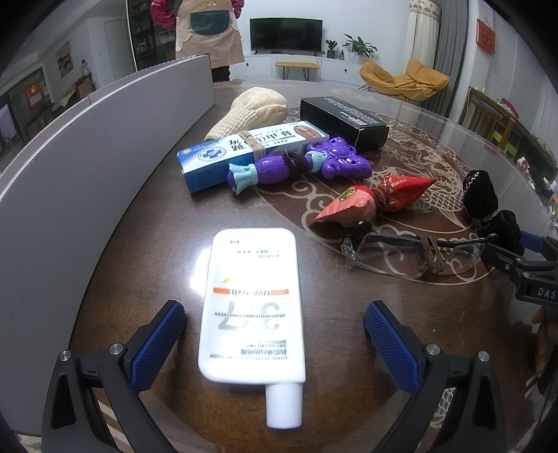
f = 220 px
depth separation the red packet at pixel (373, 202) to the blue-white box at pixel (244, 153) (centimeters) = 4.0
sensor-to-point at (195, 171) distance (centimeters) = 15.8
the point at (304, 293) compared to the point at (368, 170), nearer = point at (304, 293)
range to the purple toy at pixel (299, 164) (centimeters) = 16.4
